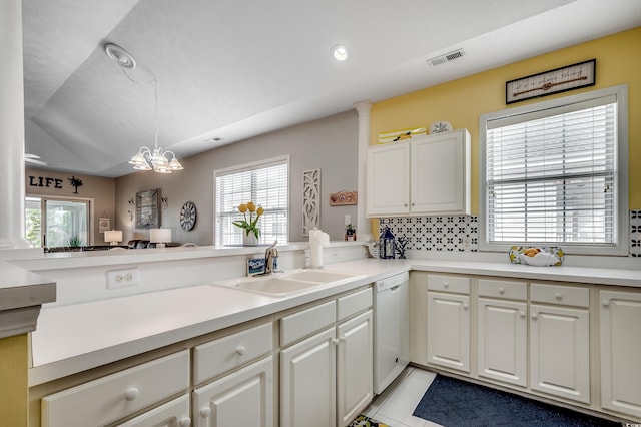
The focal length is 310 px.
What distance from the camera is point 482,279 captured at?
2.31 metres

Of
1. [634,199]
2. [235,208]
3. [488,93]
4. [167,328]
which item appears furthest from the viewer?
[235,208]

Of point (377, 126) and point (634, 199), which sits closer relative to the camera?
point (634, 199)

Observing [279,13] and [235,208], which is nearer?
[279,13]

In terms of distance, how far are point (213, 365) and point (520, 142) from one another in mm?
2975

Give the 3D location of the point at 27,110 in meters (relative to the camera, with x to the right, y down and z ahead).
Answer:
(-5.29, -1.85, 5.52)

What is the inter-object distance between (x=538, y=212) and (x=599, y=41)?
1.39 m

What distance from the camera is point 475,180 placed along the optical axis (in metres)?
2.88

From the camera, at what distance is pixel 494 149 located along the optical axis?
2.86 meters

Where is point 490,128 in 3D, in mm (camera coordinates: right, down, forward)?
(1589, -792, 2861)

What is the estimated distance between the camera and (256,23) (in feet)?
8.56

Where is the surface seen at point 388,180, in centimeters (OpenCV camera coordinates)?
(67, -32, 303)

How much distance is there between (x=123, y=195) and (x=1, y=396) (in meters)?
8.94

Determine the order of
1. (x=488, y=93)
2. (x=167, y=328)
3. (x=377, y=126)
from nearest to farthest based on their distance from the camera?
(x=167, y=328) < (x=488, y=93) < (x=377, y=126)

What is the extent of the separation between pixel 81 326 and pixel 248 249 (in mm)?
1040

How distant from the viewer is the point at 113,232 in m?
7.37

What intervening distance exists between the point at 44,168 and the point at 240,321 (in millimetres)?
8927

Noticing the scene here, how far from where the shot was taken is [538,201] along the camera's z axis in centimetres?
266

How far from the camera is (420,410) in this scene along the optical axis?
207cm

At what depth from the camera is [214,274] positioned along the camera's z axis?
180 cm

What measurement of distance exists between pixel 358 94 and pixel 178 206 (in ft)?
15.3

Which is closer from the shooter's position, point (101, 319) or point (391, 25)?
point (101, 319)

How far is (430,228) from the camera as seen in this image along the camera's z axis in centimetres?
312
